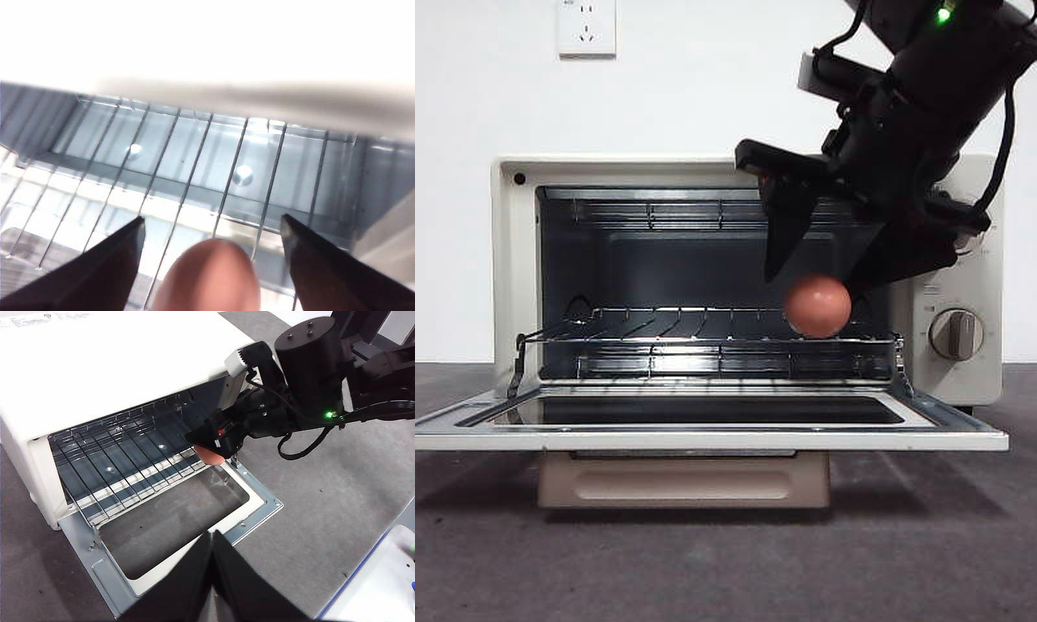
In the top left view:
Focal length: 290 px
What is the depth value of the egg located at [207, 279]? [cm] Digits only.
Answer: 12.8
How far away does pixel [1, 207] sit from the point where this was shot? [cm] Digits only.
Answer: 28.8
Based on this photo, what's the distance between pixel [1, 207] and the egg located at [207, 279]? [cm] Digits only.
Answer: 26.2
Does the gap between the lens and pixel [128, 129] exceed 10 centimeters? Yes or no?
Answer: Yes
